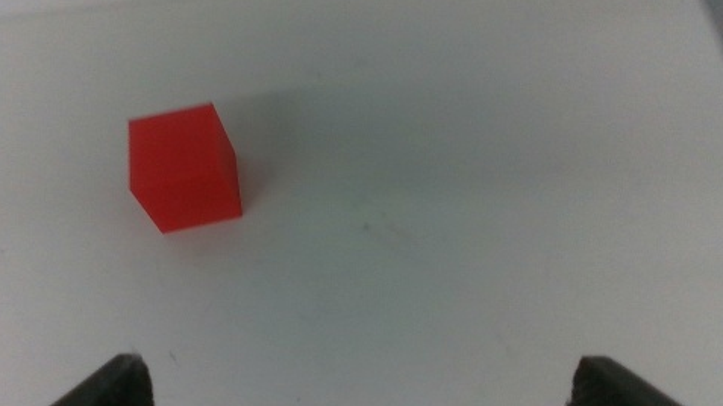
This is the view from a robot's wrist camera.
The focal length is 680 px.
- In the actual world, the point at (370, 308) is how far from the white table @ (478, 220)? [centimetres]
- 8.0 centimetres
- For this image, determine the depth of the red cube @ (184, 168). [centimetres]
- 36.4 centimetres
- How far off is the white table @ (478, 220) from whoever took this picture? [centimetres]
- 39.2 centimetres
- What distance separates the point at (59, 252) from the camera? [centimetres]
- 40.3 centimetres
- Give the 3D distance separating the point at (35, 190) and the red cube @ (184, 168). [centimetres]
- 12.7 centimetres
- Would you say the point at (561, 212) lies more than 20 centimetres from where the camera is? Reply YES or NO.
- YES
- Estimate how far the point at (391, 226) lies from the point at (572, 327) in the physical scene. [centimetres]
- 11.0 centimetres
- Please report the distance between the lens and the point at (370, 308). [centimetres]
- 37.1 centimetres
